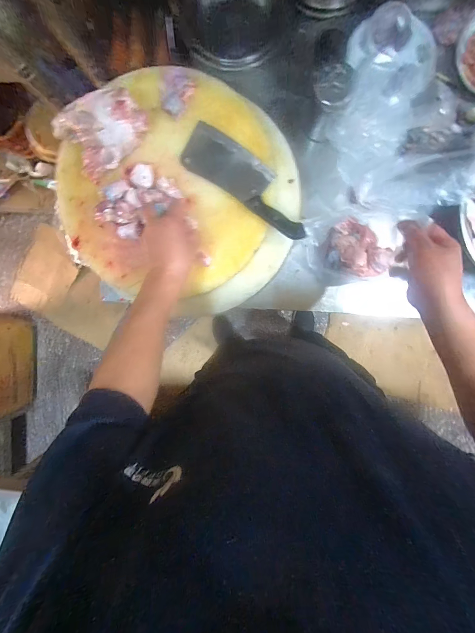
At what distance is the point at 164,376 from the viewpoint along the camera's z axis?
1.449 meters

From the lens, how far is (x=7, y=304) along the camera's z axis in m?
1.529

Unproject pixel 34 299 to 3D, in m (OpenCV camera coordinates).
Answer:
(-1.085, -0.092, 1.494)

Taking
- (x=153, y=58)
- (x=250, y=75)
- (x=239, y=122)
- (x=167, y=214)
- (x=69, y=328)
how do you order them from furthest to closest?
(x=69, y=328)
(x=250, y=75)
(x=153, y=58)
(x=239, y=122)
(x=167, y=214)

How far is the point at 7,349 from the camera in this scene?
132.2cm

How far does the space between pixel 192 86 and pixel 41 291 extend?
1.382 m

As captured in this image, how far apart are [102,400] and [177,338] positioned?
1122mm

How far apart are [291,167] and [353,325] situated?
3.461 feet

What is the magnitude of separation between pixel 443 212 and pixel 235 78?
21.38 inches

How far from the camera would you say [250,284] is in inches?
22.75

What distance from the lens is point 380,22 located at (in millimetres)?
592

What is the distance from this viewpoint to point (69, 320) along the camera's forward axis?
59.91 inches

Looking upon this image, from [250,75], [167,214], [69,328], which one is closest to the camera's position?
[167,214]

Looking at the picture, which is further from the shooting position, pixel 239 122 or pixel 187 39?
pixel 187 39

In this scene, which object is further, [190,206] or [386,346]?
[386,346]

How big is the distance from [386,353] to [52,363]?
1716 millimetres

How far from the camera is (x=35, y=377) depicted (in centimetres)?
149.2

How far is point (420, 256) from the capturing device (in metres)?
0.435

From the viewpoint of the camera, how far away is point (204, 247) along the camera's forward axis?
54.1 centimetres

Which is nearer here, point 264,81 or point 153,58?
point 153,58

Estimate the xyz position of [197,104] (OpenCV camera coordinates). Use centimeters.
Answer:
(-7.5, -39.9, 52.4)

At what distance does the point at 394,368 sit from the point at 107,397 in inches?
54.09

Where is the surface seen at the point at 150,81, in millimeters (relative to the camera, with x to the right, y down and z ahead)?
(-159, -431, 512)
